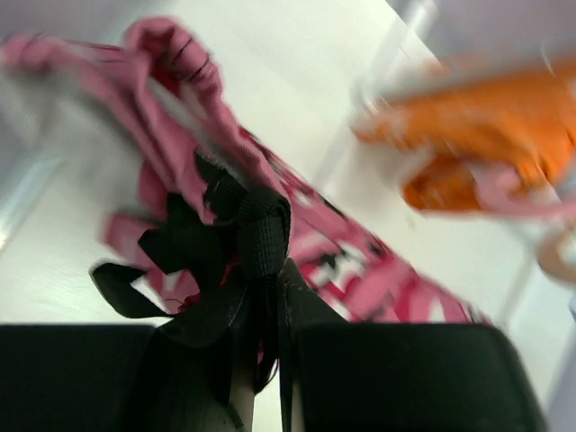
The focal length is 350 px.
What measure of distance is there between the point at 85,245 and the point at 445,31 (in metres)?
0.62

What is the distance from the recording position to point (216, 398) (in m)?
0.07

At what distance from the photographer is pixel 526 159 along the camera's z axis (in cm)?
25.4

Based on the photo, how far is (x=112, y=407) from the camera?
0.03 metres

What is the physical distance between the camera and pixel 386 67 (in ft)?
1.78

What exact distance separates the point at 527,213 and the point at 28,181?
44.9 centimetres

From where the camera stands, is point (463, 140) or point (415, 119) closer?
point (463, 140)

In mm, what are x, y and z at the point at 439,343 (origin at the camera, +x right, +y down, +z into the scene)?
(14, 11, 33)

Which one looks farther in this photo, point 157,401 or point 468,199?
point 468,199

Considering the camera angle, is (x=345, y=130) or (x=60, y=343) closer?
(x=60, y=343)

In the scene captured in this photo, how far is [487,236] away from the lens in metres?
0.70

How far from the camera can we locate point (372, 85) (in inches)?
21.04

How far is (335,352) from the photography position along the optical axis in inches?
1.46

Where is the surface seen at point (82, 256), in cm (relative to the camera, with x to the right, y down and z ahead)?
(-23.0, 4.0, 39.8)

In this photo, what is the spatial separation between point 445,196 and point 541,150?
0.10 metres

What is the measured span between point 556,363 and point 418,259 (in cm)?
57.4

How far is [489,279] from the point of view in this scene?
71.5 centimetres

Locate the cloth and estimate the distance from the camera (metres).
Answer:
(486, 135), 0.278 metres
